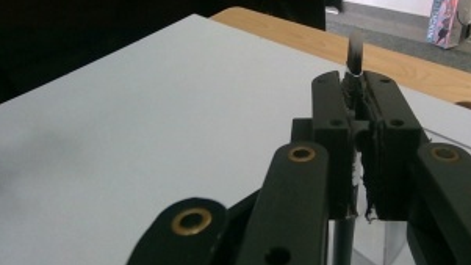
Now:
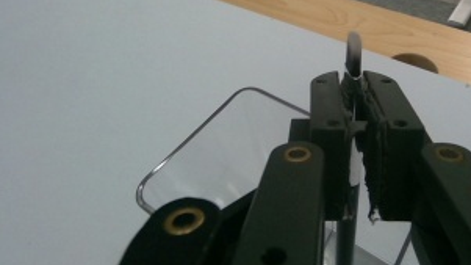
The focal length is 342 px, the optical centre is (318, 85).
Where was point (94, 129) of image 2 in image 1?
[241, 143]
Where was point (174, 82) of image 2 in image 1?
[292, 114]
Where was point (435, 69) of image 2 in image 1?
out of view
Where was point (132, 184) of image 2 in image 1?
hidden
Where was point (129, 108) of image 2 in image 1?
[262, 131]
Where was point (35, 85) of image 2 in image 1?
[194, 112]
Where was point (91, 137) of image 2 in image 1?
[240, 148]
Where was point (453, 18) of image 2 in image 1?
out of view
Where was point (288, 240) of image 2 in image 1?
on the gripper
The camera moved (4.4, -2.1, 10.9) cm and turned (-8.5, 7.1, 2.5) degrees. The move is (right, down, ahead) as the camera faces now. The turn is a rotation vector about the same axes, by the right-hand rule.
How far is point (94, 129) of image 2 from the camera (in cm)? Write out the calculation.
Same point in image 1: (241, 143)
Lens distortion: small
Without the rotation = (241, 143) rotated by (8.5, -7.1, -2.5) degrees = (198, 97)
Shift in x = 198 - 94 = 104 px
Pixels from centre = 198 - 318 = -120 px
Depth = (focal length · move right - pixels from centre · move ahead) / shift = (342 · 4.4 - (-120) · 10.9) / 104 = (1504.8 - (-1308)) / 104 = 2812.8 / 104 = 27.0 cm
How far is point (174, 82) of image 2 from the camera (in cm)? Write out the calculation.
Same point in image 1: (292, 114)
Lens distortion: small
Without the rotation = (292, 114) rotated by (8.5, -7.1, -2.5) degrees = (249, 65)
Shift in x = 249 - 174 = 75 px
Pixels from centre = 249 - 318 = -69 px
Depth = (focal length · move right - pixels from centre · move ahead) / shift = (342 · 4.4 - (-69) · 10.9) / 75 = (1504.8 - (-752.1)) / 75 = 2256.9 / 75 = 30.1 cm
